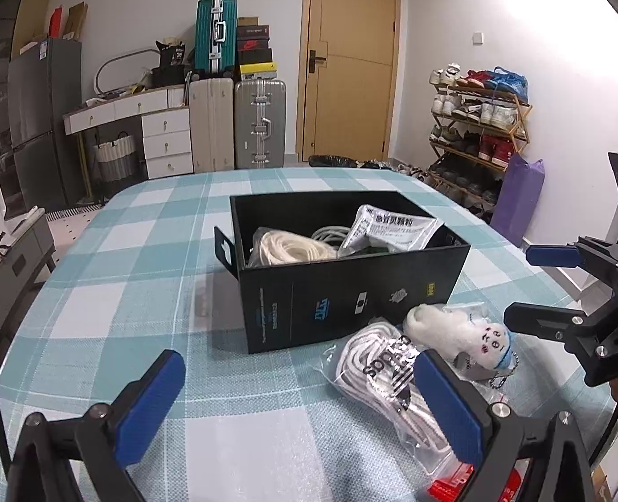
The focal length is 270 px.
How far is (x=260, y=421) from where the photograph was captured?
0.137 meters

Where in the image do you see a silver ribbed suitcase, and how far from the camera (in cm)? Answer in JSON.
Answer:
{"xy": [260, 123], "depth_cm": 167.5}

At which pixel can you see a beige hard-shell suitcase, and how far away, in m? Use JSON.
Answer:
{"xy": [211, 125], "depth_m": 1.612}

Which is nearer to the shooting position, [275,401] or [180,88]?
[275,401]

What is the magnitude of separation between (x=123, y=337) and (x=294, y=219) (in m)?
0.188

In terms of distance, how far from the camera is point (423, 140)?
81.59 inches

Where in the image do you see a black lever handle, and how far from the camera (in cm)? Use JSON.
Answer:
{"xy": [313, 60], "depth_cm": 192.2}

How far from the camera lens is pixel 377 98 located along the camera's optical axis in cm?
223.3

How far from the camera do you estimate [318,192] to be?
25.8cm

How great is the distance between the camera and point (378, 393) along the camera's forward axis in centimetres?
13.4

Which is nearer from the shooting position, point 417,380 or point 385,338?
point 417,380

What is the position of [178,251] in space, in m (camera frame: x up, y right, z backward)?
(0.002, -0.148, -0.288)

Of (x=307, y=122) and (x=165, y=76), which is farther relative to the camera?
(x=307, y=122)

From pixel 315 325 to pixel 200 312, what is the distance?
99 millimetres

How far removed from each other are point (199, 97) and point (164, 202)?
1.490m

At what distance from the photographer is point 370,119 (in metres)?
2.339

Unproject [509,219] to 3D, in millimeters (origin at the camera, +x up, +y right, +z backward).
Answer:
(185, 1038, -1132)

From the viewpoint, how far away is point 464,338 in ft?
0.525

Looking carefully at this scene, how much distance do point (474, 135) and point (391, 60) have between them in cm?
128.1

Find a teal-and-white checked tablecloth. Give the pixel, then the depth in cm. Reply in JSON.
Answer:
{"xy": [132, 261], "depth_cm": 26.4}

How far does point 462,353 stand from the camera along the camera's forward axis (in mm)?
159
